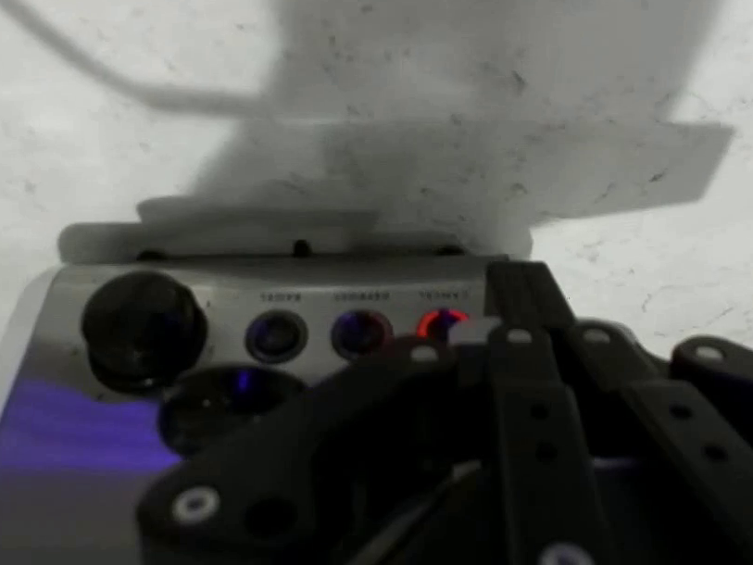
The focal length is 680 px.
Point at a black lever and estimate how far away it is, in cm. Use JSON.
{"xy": [225, 406], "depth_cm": 16.5}
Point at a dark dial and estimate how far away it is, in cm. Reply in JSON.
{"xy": [141, 330], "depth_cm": 16.2}
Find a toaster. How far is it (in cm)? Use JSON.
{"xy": [62, 490], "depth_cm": 15.1}
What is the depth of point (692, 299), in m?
0.26
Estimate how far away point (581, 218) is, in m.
0.22
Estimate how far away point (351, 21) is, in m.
0.16
